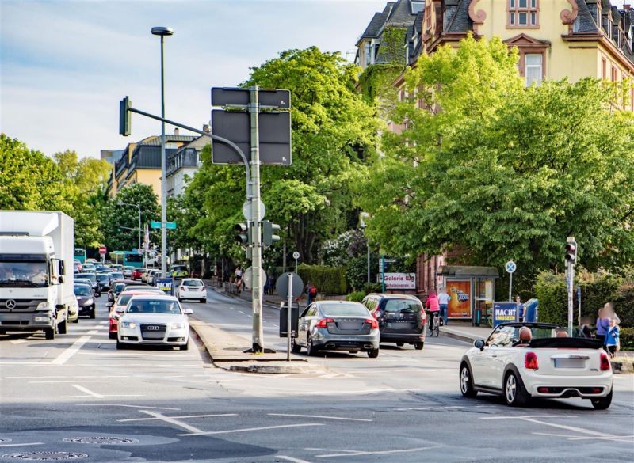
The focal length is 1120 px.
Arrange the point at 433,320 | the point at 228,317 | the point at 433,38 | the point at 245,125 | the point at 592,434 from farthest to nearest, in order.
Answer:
the point at 433,38, the point at 228,317, the point at 433,320, the point at 245,125, the point at 592,434

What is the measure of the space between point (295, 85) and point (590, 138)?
2422 cm

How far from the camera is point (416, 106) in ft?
202

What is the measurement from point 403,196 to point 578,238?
936 centimetres

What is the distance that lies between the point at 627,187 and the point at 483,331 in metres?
8.89

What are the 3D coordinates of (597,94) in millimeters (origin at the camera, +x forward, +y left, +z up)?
(47781, -11939, 5843)

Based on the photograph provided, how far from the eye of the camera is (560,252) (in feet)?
153

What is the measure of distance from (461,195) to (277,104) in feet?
77.6

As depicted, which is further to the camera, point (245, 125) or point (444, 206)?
point (444, 206)

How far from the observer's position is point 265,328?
4353cm

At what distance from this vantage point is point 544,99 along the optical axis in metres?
47.0

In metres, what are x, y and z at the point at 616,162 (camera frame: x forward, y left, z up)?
(46.78, -12.52, 2.88)

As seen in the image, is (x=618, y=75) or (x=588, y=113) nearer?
(x=588, y=113)

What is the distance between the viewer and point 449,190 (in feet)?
161

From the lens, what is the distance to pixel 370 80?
78.6 meters

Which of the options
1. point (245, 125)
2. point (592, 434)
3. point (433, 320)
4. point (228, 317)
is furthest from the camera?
point (228, 317)

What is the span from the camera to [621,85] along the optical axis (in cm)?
5156

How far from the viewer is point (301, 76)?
2633 inches

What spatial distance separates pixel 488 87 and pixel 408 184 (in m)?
5.99

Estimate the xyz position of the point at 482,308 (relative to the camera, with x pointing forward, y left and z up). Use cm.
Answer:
(4975, -733, -341)

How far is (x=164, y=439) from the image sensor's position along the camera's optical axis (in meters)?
12.4

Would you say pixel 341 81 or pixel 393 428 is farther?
pixel 341 81

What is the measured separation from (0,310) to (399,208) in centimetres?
2621
